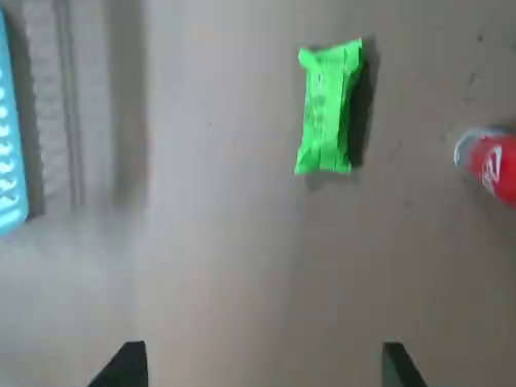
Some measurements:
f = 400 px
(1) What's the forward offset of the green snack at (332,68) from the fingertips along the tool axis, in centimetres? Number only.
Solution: 22.1
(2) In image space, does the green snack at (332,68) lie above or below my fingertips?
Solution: above
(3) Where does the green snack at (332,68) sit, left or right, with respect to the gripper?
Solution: right
